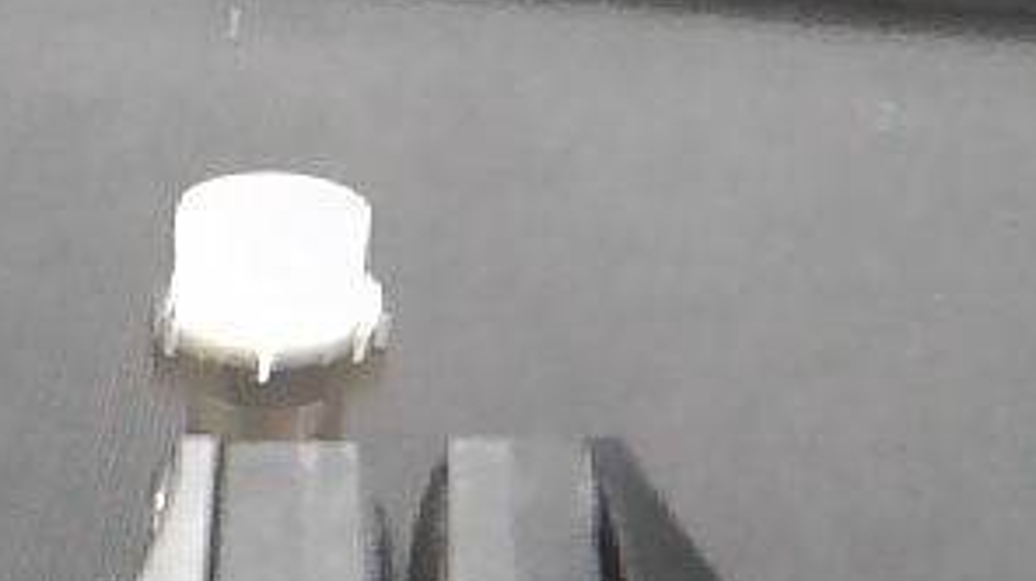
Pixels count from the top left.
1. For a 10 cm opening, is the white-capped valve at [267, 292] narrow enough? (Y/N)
Y
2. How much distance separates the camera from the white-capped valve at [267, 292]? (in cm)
34.6
